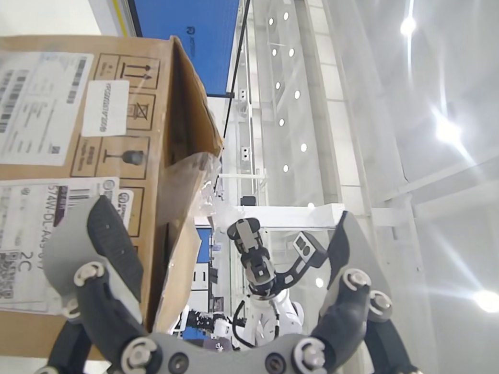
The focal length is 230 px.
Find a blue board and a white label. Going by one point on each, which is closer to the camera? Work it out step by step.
Blue board: at (191, 4), depth ≈ 197.2 cm
White label: at (14, 113), depth ≈ 15.0 cm
Depths: 15.0 < 197.2
Answer: white label
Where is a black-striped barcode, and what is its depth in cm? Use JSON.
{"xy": [82, 60], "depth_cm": 17.0}
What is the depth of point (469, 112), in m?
3.199
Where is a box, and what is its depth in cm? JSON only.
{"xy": [63, 119], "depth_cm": 15.2}
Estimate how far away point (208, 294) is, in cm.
311.3
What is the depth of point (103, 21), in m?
1.665
